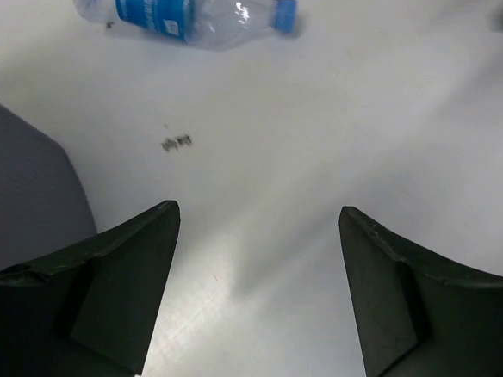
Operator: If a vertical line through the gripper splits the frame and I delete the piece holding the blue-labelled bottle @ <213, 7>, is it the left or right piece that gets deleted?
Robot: Left.
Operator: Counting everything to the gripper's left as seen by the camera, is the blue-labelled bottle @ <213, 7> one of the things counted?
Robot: Yes.
